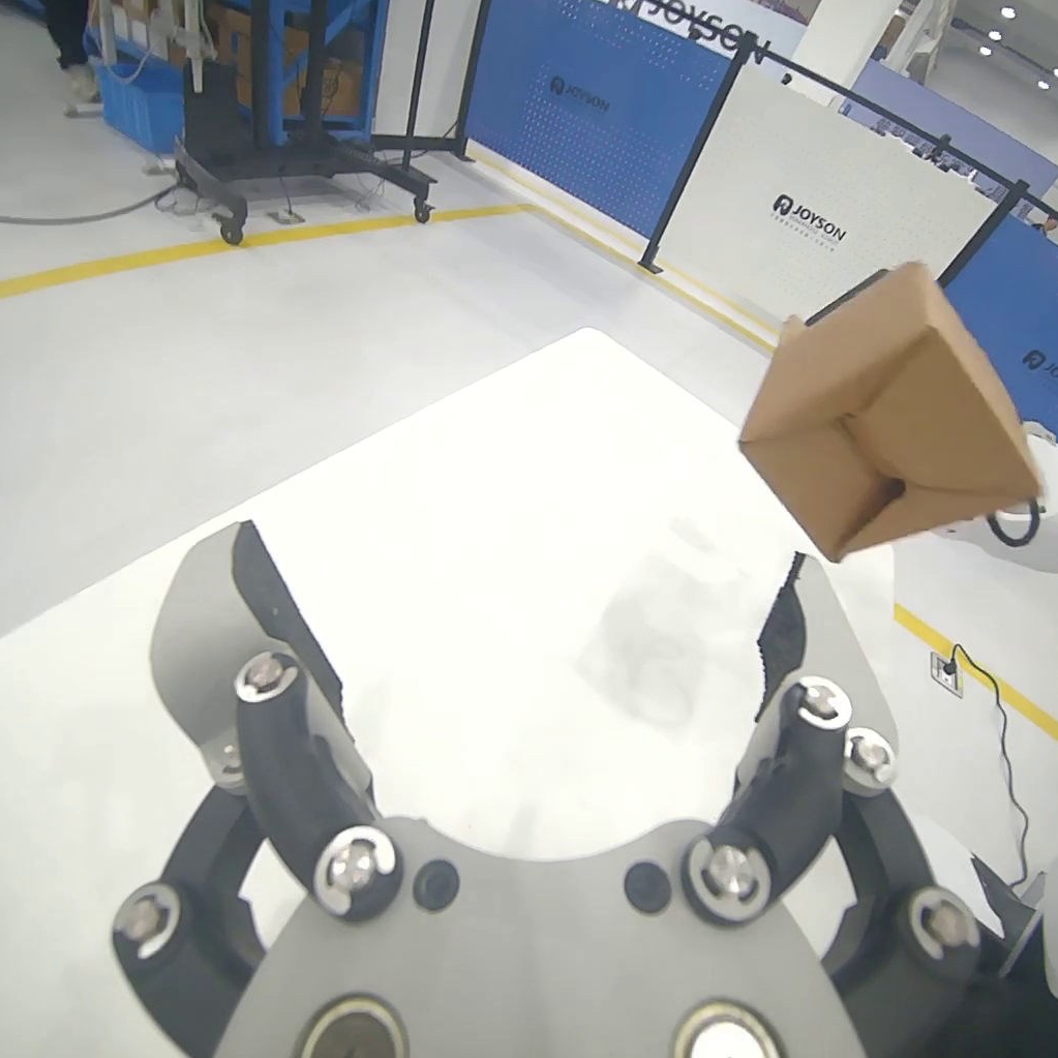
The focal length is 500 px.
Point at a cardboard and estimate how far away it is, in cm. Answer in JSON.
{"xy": [881, 427], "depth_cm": 18.5}
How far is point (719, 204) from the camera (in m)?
2.713
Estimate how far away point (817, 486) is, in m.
0.217
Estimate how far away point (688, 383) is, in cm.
223.0
